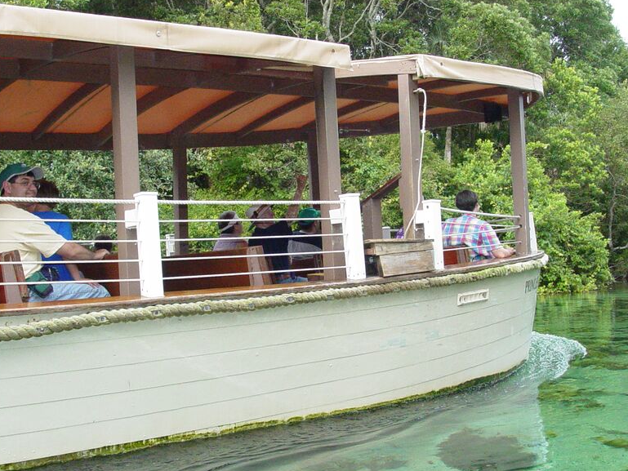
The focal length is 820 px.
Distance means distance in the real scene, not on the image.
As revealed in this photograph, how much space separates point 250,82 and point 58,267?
2510mm

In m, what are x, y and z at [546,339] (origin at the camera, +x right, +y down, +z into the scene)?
(3.23, 1.44, 11.32)

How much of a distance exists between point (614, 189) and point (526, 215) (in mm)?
19713

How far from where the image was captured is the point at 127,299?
5.09 metres

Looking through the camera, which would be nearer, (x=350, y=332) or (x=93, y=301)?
(x=93, y=301)

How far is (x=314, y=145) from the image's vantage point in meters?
10.1

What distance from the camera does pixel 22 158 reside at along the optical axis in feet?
51.2

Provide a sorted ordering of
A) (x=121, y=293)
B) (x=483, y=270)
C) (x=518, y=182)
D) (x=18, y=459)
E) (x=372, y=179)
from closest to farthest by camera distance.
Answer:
1. (x=18, y=459)
2. (x=121, y=293)
3. (x=483, y=270)
4. (x=518, y=182)
5. (x=372, y=179)

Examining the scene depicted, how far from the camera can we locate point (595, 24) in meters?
36.5

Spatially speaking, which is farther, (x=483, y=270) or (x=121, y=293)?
(x=483, y=270)

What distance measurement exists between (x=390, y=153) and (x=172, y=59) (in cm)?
1658

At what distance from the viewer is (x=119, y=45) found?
5284 millimetres

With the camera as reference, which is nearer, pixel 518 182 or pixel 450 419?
pixel 450 419

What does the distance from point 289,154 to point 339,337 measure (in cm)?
1488

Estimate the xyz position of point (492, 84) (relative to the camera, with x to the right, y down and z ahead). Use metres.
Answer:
(1.62, -1.36, 7.39)

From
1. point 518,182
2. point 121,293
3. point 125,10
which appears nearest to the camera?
point 121,293

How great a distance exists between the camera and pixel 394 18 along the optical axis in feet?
94.8

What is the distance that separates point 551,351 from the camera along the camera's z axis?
10.1m

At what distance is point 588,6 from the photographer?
35566 millimetres

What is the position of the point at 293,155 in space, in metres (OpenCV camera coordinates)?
(-0.51, -2.00, 20.47)

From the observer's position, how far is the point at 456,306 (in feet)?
22.4

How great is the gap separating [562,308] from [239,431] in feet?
42.4

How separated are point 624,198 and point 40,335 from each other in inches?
998
